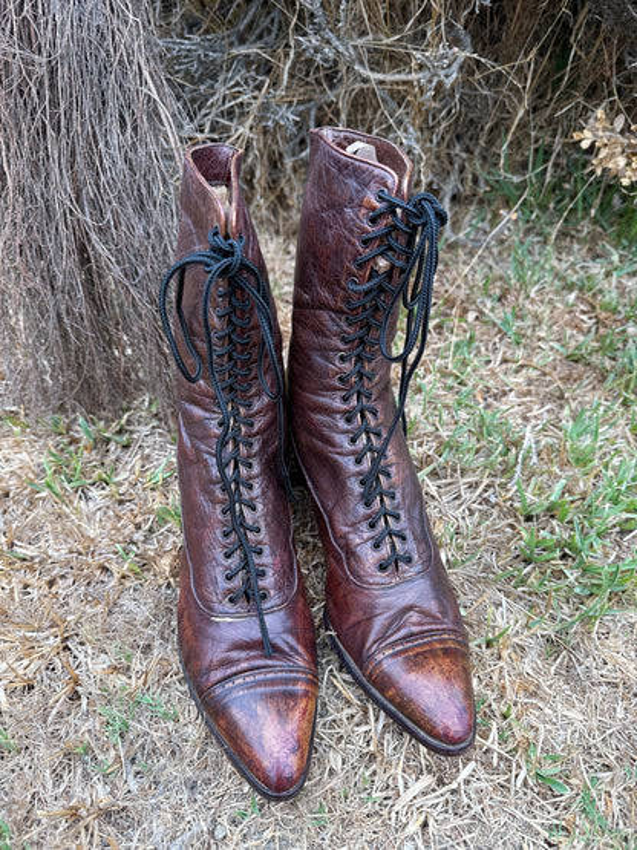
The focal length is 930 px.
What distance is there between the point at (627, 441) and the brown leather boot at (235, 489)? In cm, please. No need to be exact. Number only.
27
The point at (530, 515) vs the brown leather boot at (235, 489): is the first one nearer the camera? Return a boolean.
False
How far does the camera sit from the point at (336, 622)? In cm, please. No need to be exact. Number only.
47
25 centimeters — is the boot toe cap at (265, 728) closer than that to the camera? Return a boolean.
False
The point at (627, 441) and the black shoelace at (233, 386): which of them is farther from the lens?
point at (627, 441)
